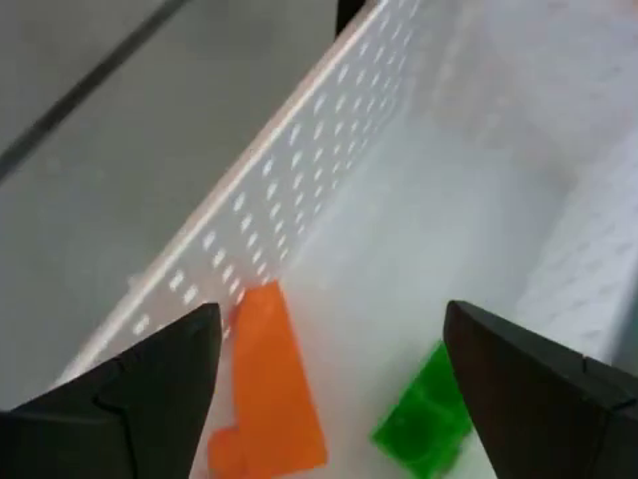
Q: After turning the image 90 degrees clockwise, is the orange plastic block at (275, 437) below or above the green block at (427, 426)?
A: above
Q: Suppose a half-photo thumbnail must exclude the green block at (427, 426). Which half, left or right, should it show?
A: left
